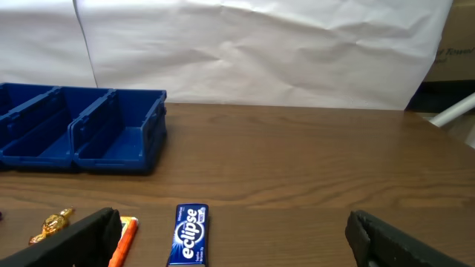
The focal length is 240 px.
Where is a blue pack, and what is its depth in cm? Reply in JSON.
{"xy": [188, 254], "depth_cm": 24.1}
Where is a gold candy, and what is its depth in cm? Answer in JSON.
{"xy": [56, 222], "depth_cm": 27.4}
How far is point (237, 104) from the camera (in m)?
0.630
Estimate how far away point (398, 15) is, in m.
0.540
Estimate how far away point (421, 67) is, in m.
0.605
